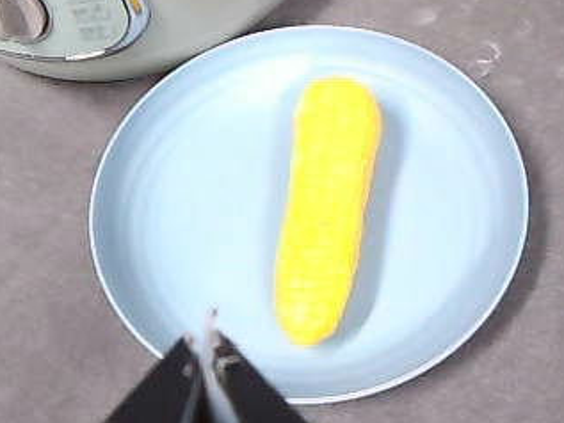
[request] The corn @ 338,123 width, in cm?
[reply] It measures about 3.4 centimeters.
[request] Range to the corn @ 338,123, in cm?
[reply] Approximately 36.7 centimeters.
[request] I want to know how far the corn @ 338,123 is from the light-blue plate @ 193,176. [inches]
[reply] I'd say 3.2 inches.
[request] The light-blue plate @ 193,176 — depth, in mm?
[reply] 407 millimeters or so.
